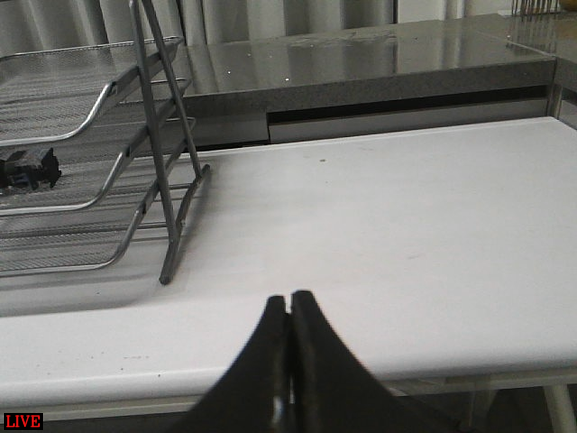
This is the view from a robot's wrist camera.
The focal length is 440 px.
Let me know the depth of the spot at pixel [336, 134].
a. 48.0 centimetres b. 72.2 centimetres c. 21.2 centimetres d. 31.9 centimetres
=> b
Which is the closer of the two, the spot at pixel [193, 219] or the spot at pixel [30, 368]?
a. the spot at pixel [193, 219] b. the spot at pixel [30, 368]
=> b
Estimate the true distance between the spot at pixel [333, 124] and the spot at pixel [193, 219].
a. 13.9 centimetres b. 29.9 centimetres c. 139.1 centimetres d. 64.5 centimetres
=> b
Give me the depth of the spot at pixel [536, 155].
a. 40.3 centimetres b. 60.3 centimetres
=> b
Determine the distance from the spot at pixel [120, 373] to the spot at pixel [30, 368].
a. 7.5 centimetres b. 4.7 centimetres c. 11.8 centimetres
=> a
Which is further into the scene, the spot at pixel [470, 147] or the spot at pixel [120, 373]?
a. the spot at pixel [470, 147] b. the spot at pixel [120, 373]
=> a
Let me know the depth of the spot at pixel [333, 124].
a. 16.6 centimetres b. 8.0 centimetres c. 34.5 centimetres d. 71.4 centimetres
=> d
